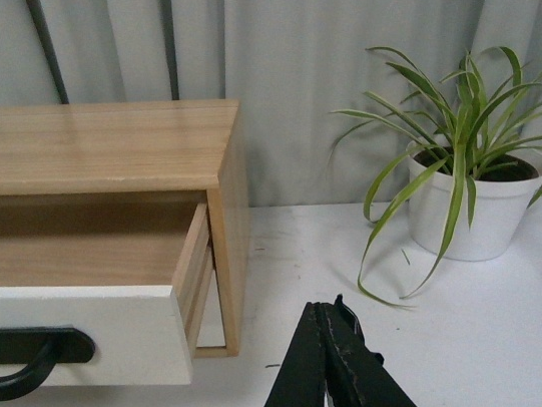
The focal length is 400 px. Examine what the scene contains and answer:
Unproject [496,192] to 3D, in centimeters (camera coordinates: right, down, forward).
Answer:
(27.5, -1.3, 48.6)

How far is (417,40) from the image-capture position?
573mm

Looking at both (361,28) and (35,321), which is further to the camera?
(361,28)

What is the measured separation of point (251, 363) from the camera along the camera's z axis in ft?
1.347

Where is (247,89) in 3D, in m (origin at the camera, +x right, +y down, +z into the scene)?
(-0.034, -0.169, 0.601)

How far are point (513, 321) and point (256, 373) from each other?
30.4 centimetres

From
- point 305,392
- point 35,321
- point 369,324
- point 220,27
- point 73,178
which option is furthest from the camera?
point 220,27

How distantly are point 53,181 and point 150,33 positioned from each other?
0.306 metres

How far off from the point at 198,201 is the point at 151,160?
5.7cm

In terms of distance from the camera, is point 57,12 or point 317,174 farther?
point 317,174

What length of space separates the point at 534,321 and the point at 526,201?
0.496 feet

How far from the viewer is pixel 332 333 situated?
0.275 ft

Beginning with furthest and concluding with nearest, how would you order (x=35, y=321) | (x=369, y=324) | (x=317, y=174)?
(x=317, y=174)
(x=369, y=324)
(x=35, y=321)

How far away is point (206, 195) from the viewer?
331 millimetres

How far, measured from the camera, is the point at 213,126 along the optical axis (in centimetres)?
43.4

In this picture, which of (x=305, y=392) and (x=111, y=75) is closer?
(x=305, y=392)

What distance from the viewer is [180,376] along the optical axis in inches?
9.68

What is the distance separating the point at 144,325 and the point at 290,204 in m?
0.506

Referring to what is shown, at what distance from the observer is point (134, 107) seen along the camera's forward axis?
523 mm

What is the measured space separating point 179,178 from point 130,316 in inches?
4.97

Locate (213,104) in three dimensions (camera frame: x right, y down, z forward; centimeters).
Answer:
(-7.5, -12.9, 52.9)

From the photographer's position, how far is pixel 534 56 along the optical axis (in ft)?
1.875

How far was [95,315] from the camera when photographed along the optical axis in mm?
219
